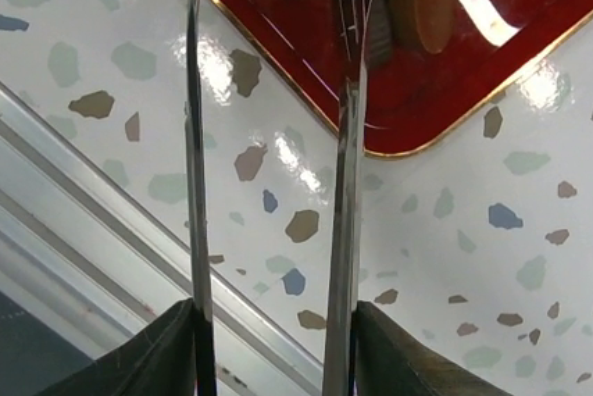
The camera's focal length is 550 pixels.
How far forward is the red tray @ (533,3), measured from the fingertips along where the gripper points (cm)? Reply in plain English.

Moving straight along its axis, the tool tip reaches the level of the red tray after 13.2 cm.

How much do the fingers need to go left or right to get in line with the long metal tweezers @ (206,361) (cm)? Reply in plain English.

Compared with the fingertips, the long metal tweezers @ (206,361) sit off to the side by 1.9 cm left.

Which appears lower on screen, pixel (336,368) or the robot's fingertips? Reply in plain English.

In the photo, pixel (336,368) appears lower than the robot's fingertips.

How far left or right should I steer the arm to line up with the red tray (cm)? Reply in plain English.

The side offset from the fingertips to the red tray works out to 10.3 cm right.

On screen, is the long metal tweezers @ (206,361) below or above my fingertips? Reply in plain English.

The long metal tweezers @ (206,361) appears below the fingertips in the frame.

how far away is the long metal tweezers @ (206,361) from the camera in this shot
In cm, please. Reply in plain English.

The scene depth at the long metal tweezers @ (206,361) is 15.2 cm.

